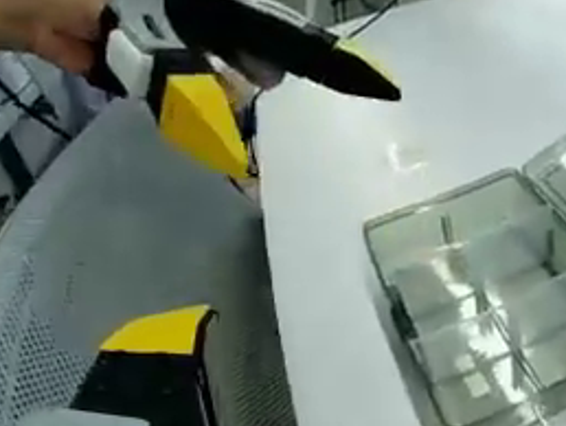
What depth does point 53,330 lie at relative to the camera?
0.781 feet

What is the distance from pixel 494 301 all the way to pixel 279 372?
0.15 m

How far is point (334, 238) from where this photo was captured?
38.5 centimetres

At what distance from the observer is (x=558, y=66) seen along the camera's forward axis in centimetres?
45.8

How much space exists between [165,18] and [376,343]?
0.748 ft

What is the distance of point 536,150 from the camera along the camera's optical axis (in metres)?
0.37

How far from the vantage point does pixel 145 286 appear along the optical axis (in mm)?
313

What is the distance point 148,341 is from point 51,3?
0.22 meters

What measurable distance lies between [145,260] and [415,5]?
29.13 inches

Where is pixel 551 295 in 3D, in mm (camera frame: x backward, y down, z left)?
(-216, 51, -139)

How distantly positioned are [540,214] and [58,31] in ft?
1.03

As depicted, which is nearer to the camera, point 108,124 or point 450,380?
point 450,380

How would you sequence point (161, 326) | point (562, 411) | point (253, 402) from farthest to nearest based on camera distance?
point (253, 402) > point (562, 411) > point (161, 326)

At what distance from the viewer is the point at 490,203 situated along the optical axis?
30.5 cm

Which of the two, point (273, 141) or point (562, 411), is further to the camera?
point (273, 141)

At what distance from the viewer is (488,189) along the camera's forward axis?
29.9cm

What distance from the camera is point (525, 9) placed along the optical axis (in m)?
0.62

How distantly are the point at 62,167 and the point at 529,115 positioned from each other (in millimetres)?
427

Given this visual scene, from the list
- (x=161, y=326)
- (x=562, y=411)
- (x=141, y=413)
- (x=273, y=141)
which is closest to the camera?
(x=141, y=413)

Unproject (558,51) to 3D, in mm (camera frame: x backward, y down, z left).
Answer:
(-485, -198, -347)

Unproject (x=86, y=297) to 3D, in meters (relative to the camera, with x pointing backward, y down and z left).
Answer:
(-0.271, 0.057, 0.125)

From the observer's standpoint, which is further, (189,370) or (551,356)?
(551,356)

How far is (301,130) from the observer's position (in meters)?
0.55
